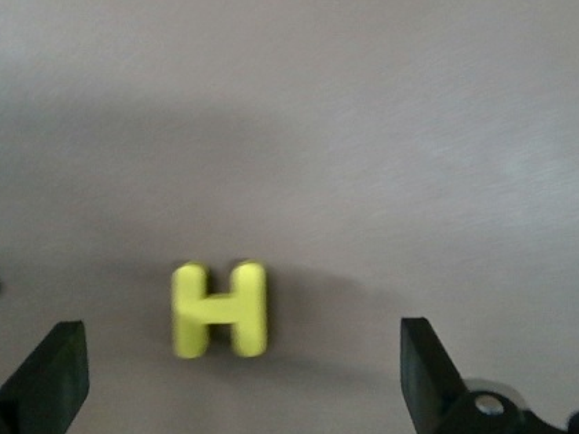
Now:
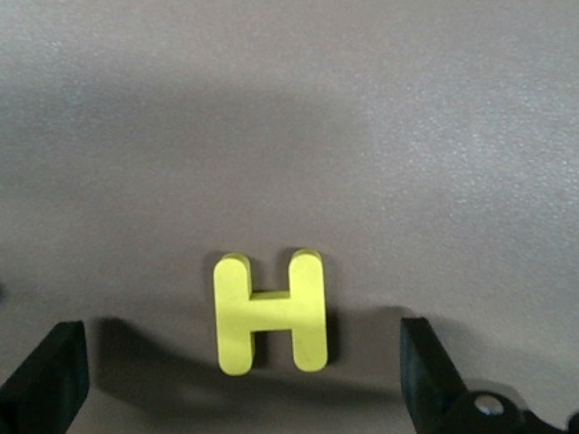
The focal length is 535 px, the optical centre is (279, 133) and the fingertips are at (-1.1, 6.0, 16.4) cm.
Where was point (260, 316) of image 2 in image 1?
[211, 312]
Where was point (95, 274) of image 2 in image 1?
[80, 275]
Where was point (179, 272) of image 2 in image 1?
[148, 275]
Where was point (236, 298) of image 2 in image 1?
[191, 297]
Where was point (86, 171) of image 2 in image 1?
[76, 188]
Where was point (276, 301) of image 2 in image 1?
[224, 300]
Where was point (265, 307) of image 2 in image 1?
[215, 305]
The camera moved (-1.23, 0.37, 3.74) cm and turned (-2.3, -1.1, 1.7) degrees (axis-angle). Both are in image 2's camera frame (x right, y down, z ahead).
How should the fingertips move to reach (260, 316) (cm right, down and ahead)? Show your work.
In image 1: (211, 312)
Lens distortion: small
Corrected for the turn = (211, 312) rotated by (2.3, 1.1, -1.7) degrees = (227, 290)
Shift in x = 227 - 260 = -33 px
Pixels from centre = 227 - 279 = -52 px
Depth = (focal length * move right - pixels from centre * move ahead) / shift = (535 * (-1.23) - (-52) * 3.74) / (-33) = (-658.05 - (-194.48)) / (-33) = -463.57 / (-33) = 14.0 cm
Right of the camera = (x - centre x) * depth / focal length = (260 - 279) * 14.0 / 535 = -0.5 cm
Down from the camera = (y - centre y) * depth / focal length = (316 - 133) * 14.0 / 535 = 4.8 cm
Offset = (right, down, depth) - fingertips = (-0.5, 4.8, 14.0) - (-1.1, 6.0, 16.4) = (0.6, -1.2, -2.4) cm
Would the fingertips close on that exact spot? maybe
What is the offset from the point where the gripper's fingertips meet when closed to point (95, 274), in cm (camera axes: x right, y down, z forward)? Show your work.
In image 1: (80, 275)
Lens distortion: small
Corrected for the turn = (80, 275) rotated by (2.3, 1.1, -1.7) degrees = (97, 257)
Shift in y = 257 - 274 = -17 px
Pixels from centre = 257 - 133 = 124 px
Depth = (focal length * move down - pixels from centre * move ahead) / shift = (535 * 0.37 - 124 * 3.74) / (-17) = (197.95 - 463.76) / (-17) = -265.81 / (-17) = 15.6 cm
Right of the camera = (x - centre x) * depth / focal length = (95 - 279) * 15.6 / 535 = -5.4 cm
Down from the camera = (y - centre y) * depth / focal length = (274 - 133) * 15.6 / 535 = 4.1 cm
Offset = (right, down, depth) - fingertips = (-5.4, 4.1, 15.6) - (-1.1, 6.0, 16.4) = (-4.3, -1.9, -0.8) cm
Would the fingertips close on that exact spot? no
